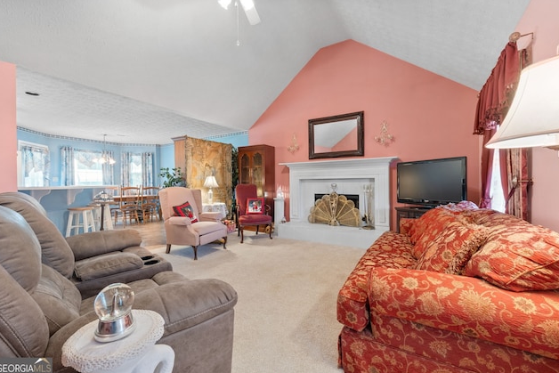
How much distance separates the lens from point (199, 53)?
3.62 m

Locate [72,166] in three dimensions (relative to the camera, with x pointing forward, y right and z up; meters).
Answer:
(7.43, -6.33, 0.60)

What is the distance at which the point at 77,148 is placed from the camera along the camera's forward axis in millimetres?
7614

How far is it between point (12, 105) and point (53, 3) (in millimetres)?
1097

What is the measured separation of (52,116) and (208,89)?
3.70 meters

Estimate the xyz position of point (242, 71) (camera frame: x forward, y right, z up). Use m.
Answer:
(4.34, -0.66, 2.06)

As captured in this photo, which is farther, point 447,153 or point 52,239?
point 447,153

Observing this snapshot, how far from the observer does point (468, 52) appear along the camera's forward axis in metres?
2.68

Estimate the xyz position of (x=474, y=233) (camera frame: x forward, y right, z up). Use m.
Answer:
(1.30, 1.05, -0.25)

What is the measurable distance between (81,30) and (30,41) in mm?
506

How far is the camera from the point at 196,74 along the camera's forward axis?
3.91m

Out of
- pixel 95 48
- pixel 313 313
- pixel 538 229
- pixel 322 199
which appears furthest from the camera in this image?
pixel 322 199

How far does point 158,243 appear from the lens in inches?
171

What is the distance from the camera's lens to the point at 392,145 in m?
4.09

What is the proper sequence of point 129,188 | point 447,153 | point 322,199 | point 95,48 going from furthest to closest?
point 129,188 > point 322,199 > point 447,153 > point 95,48

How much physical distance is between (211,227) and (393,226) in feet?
9.75

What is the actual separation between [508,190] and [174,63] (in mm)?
4264

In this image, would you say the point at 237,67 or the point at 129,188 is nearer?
the point at 237,67

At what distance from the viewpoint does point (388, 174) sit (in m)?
4.03

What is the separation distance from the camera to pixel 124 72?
332 centimetres

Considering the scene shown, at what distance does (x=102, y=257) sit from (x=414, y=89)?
14.9 feet

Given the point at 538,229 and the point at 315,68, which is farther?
the point at 315,68

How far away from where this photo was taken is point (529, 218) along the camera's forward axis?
1.82 meters
